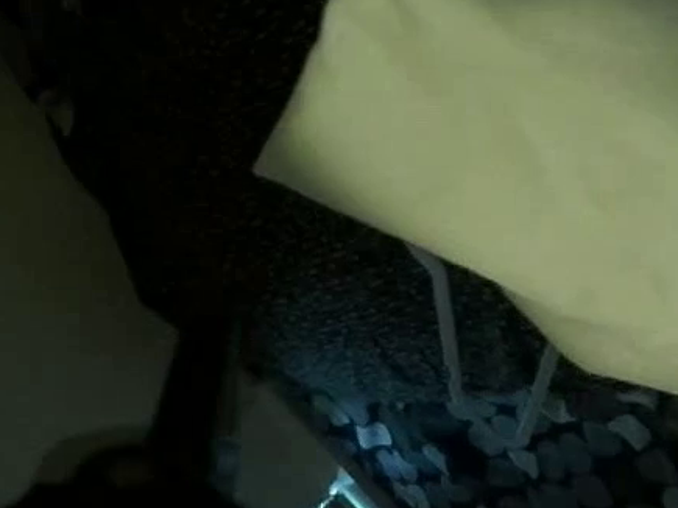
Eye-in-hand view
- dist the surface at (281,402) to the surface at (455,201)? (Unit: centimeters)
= 103.5
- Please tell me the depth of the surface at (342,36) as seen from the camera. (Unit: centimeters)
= 33.2
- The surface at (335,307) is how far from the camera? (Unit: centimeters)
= 89.9
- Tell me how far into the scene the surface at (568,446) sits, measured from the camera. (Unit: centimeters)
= 105.1
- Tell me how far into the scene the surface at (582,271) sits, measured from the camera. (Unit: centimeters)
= 34.0
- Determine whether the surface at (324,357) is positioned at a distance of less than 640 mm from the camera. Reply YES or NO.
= NO
